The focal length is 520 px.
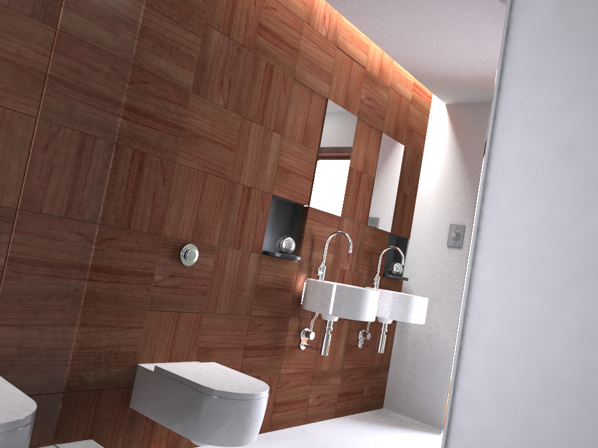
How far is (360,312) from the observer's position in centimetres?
119

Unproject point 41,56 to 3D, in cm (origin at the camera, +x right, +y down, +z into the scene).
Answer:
(-87, -57, 176)

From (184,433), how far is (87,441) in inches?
20.0

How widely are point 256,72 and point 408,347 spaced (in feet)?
3.03

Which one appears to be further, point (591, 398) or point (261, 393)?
point (261, 393)

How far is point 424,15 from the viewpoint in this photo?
1222mm

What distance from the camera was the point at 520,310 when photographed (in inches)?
39.3

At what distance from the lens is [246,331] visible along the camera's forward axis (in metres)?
1.40

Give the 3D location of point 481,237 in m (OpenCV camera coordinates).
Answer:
(0.38, 0.03, 1.07)

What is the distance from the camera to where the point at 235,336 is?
4.67ft

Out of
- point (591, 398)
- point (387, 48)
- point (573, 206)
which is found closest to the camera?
point (591, 398)

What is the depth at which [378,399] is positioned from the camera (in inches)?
44.3

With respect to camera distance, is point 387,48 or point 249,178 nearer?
point 387,48

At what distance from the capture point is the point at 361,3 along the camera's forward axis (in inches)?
53.0

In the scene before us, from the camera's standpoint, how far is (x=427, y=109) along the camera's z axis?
46.1 inches

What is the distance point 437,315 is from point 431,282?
7cm

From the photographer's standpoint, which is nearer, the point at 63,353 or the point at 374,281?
the point at 374,281

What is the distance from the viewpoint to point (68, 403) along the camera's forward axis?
6.19 ft

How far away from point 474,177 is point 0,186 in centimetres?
148

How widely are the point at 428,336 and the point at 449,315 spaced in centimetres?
6

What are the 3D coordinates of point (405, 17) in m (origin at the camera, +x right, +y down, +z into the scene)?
(0.26, -0.50, 1.25)

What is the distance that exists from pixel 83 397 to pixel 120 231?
60cm

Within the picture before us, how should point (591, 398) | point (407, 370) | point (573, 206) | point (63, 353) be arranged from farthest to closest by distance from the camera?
1. point (63, 353)
2. point (407, 370)
3. point (573, 206)
4. point (591, 398)
